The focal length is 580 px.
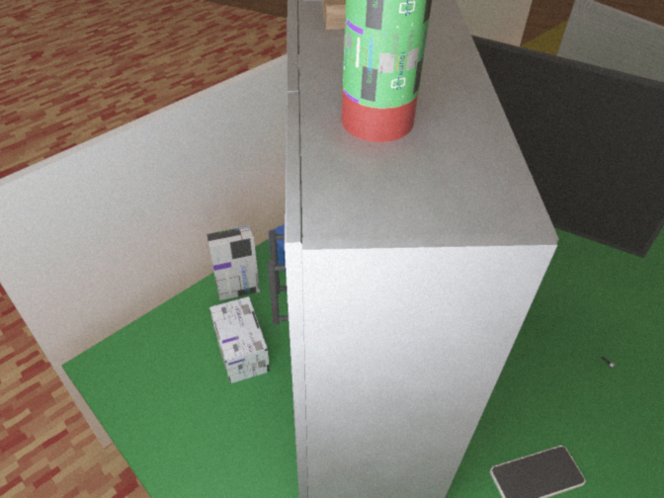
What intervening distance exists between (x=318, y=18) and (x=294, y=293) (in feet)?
1.356

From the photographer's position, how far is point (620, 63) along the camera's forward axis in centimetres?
182.0

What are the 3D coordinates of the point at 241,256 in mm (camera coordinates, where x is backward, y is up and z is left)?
(-1177, -15, 183)

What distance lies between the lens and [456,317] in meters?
0.566

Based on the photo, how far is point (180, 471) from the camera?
1.003m

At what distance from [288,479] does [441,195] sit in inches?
26.21

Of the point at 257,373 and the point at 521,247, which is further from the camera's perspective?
the point at 257,373

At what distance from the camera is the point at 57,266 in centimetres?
120.3

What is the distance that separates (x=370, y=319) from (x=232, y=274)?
2.264ft

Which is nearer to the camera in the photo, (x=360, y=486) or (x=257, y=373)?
(x=360, y=486)

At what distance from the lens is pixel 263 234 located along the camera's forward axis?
1643mm

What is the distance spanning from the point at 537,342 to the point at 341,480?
0.554 meters

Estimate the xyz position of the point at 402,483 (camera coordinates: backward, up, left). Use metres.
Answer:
(-0.871, -0.349, -0.105)

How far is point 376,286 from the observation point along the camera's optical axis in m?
0.524

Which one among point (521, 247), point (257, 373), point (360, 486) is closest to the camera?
point (521, 247)

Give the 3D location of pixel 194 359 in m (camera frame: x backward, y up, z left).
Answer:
(-1.156, -0.220, 0.275)

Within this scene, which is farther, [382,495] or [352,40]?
[382,495]

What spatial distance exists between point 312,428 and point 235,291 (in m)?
0.571

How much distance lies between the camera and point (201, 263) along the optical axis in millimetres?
1523

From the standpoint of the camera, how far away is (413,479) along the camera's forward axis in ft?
2.826

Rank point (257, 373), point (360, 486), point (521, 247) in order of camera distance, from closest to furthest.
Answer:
point (521, 247)
point (360, 486)
point (257, 373)

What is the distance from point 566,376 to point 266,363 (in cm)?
58.4

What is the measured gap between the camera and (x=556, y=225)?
4.011 feet
